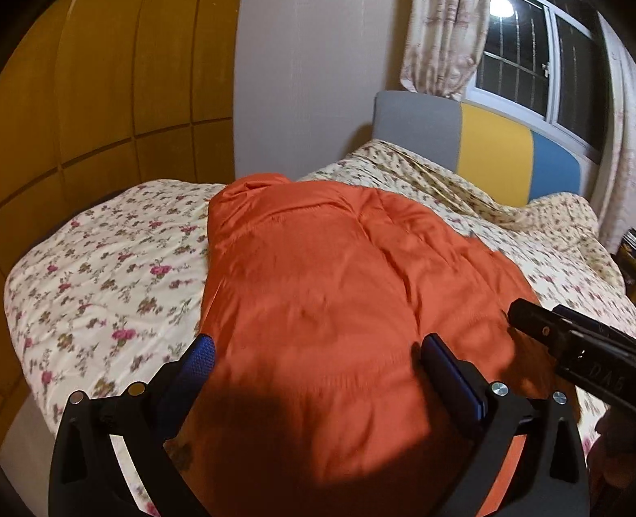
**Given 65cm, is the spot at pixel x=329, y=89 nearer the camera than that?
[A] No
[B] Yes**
A

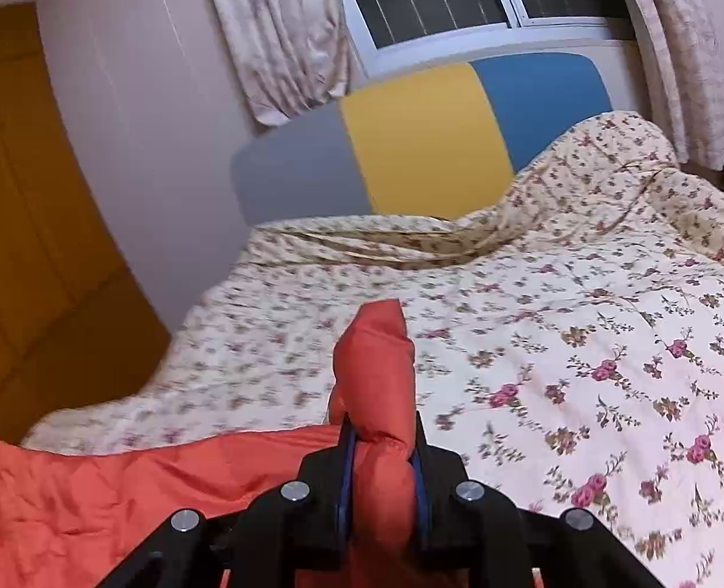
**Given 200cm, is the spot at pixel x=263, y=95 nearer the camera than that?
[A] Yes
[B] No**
A

